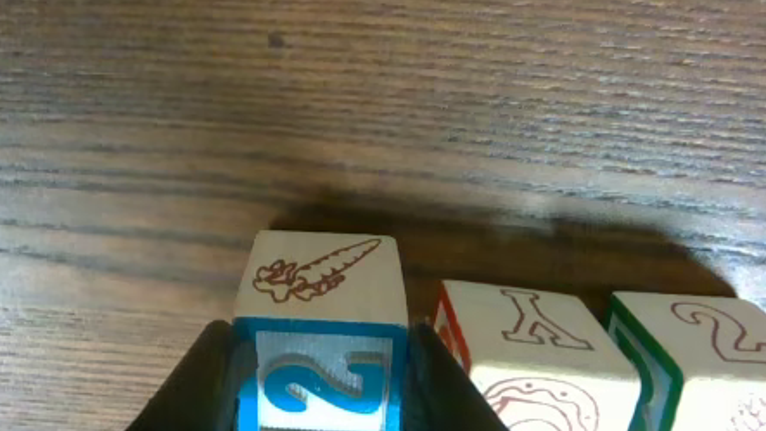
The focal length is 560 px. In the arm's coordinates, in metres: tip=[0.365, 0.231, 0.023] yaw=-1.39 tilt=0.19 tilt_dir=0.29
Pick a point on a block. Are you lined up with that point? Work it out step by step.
Block: at (747, 398)
Going straight down, the gripper lands at: (317, 353)
Error right in the image ≈ 0.075 m
Error up in the image ≈ -0.008 m
Image right, in the arm's axes = (cos(yaw), sin(yaw)) = (cos(-1.39), sin(-1.39)) = (0.180, -0.984)
Image up, in the arm's axes = (-sin(yaw), cos(yaw)) = (0.984, 0.180)
Move = error right × image right + error up × image up = 0.075 × (0.180, -0.984) + (-0.008) × (0.984, 0.180) = (0.006, -0.075) m
Goal = tip + move = (0.365, 0.231) + (0.006, -0.075) = (0.371, 0.156) m
Length of the move = √(0.006² + (-0.075)²) = 0.075 m
Lined up (within 0.02 m)? 0.075 ≥ 0.02, so no
